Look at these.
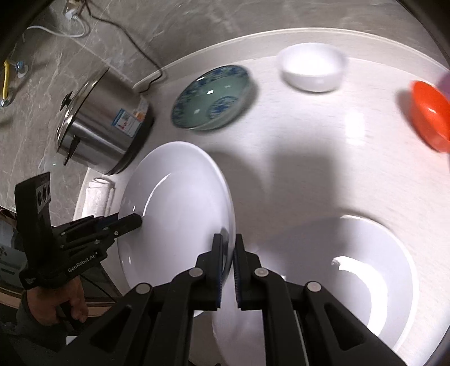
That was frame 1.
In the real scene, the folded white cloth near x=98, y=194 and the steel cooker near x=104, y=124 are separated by 8.7 inches, point to point.
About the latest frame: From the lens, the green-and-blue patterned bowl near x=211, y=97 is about 11.1 inches away.
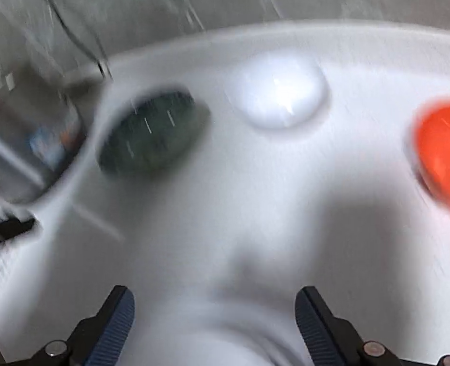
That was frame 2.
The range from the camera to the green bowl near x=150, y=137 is 15.8 inches.
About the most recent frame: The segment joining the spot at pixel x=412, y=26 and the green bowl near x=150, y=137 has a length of 14.8 inches.
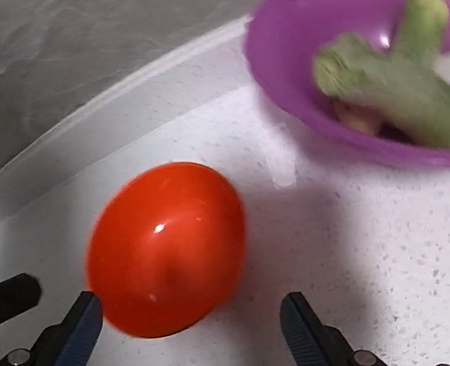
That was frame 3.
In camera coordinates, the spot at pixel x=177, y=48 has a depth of 9.3 inches.
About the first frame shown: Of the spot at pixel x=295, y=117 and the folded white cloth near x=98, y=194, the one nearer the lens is the spot at pixel x=295, y=117.
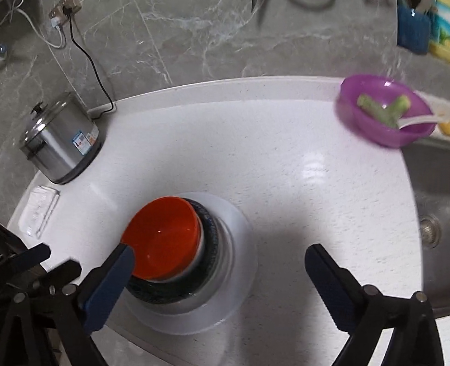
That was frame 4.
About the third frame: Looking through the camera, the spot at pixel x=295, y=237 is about 7.5 inches away.
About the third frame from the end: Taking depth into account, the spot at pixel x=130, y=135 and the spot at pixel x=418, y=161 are 14.1 inches apart.
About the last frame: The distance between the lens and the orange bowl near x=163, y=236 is 10.5 inches.
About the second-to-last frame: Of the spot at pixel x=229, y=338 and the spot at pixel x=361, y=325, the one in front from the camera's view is the spot at pixel x=361, y=325.
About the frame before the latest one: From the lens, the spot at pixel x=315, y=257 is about 7.1 inches away.
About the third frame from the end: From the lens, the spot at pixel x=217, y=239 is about 10.9 inches away.
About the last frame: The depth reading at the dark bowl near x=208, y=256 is 8.6 inches.
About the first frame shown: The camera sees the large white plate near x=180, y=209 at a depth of 6.3 inches.
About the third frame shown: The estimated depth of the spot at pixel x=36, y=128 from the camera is 10.3 inches.
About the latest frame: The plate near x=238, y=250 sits 10.9 inches from the camera.
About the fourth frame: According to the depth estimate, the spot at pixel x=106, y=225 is 14.7 inches from the camera.
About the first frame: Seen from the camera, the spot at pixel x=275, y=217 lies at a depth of 7.2 inches.
